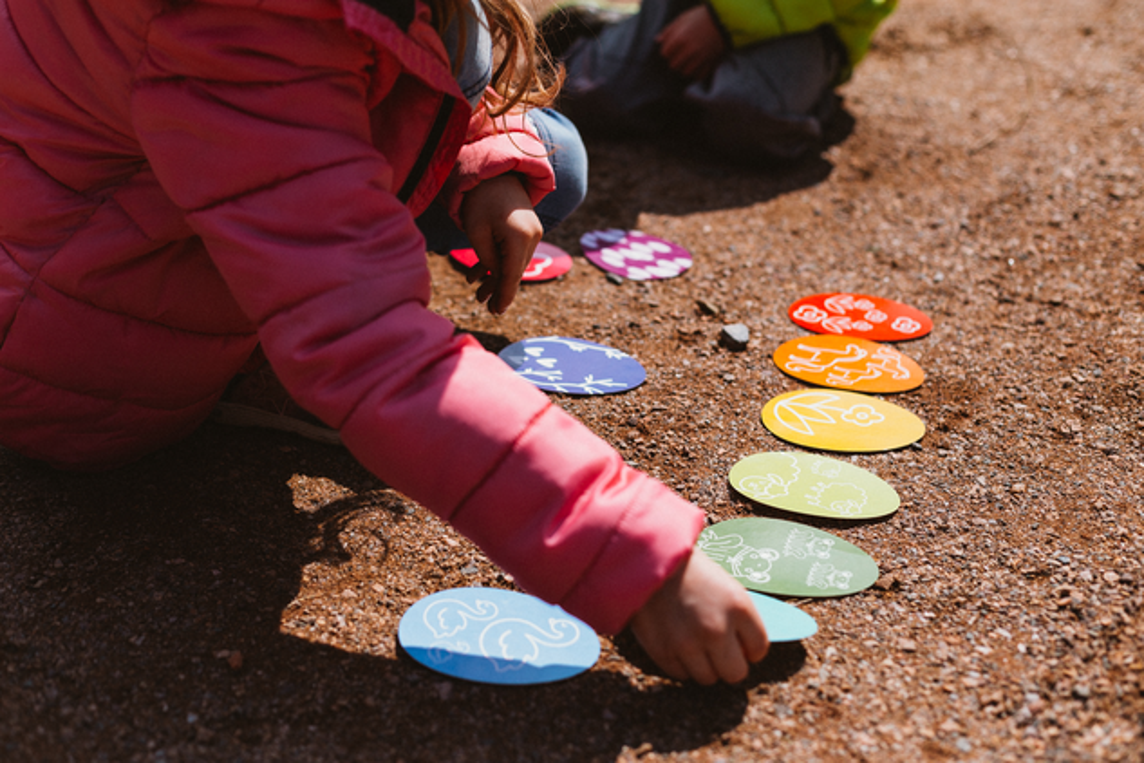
### Say the depth of the spot at pixel 219,429. (Unit: centimeters)
114.6 centimetres.

### depth of the paper egg cutout at 497,637
(Unit: centimeters)
93.2 centimetres.

### Which of the spot at pixel 259,179 or the light green paper egg at 788,557 is the shorter distance from the camera?
The spot at pixel 259,179.

### Please report the distance between the lens and the spot at pixel 703,608. (Unit: centimeters)
83.1 centimetres.

### I want to know how far the spot at pixel 825,348 is from the camera. (Unit: centimeters)
129.5 centimetres.

### Say how far the light green paper egg at 788,557 is from the spot at pixel 703,608. (Unit: centimeters)
19.1 centimetres.

### Find the real distance, not the image one, between the paper egg cutout at 497,637 and the spot at pixel 825,348. (Unit: centimeters)
50.7 centimetres.

